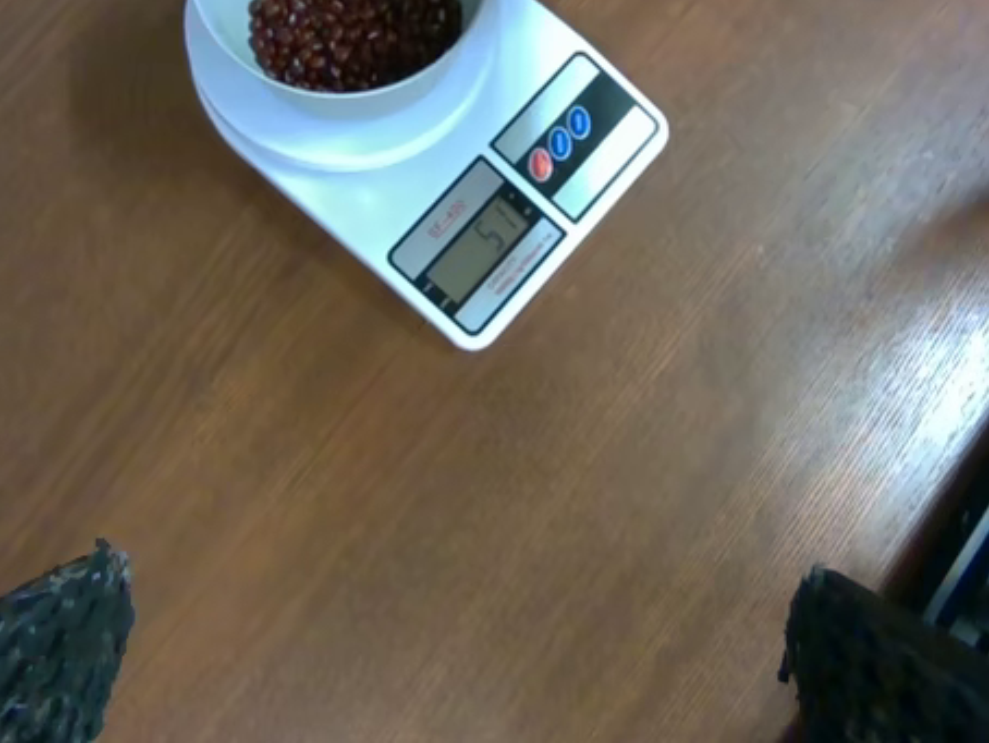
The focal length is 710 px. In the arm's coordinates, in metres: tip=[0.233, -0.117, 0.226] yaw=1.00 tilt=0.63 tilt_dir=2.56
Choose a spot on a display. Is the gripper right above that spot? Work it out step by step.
Display: at (497, 229)
Spot straight below the gripper: (461, 513)
Offset right in the picture ≈ 0.016 m
Offset up in the picture ≈ 0.131 m
Picture right, in the arm's axes = (cos(yaw), sin(yaw)) = (cos(1.00), sin(1.00)) = (0.540, 0.841)
Picture up, in the arm's axes = (-sin(yaw), cos(yaw)) = (-0.841, 0.540)
Move = offset right × picture right + offset up × picture up = 0.016 × (0.540, 0.841) + 0.131 × (-0.841, 0.540) = (-0.102, 0.084) m
Target = tip + move = (0.233, -0.117) + (-0.102, 0.084) = (0.131, -0.033) m
Length of the move = √((-0.102)² + 0.084²) = 0.132 m
Lined up (within 0.02 m)? 0.132 ≥ 0.02, so no
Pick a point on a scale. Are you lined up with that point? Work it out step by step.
Scale: at (462, 186)
Spot straight below the gripper: (461, 513)
Offset right in the picture ≈ -0.002 m
Offset up in the picture ≈ 0.151 m
Picture right, in the arm's axes = (cos(yaw), sin(yaw)) = (cos(1.00), sin(1.00)) = (0.540, 0.841)
Picture up, in the arm's axes = (-sin(yaw), cos(yaw)) = (-0.841, 0.540)
Move = offset right × picture right + offset up × picture up = -0.002 × (0.540, 0.841) + 0.151 × (-0.841, 0.540) = (-0.128, 0.080) m
Target = tip + move = (0.233, -0.117) + (-0.128, 0.080) = (0.105, -0.037) m
Length of the move = √((-0.128)² + 0.080²) = 0.151 m
Lined up (within 0.02 m)? 0.151 ≥ 0.02, so no
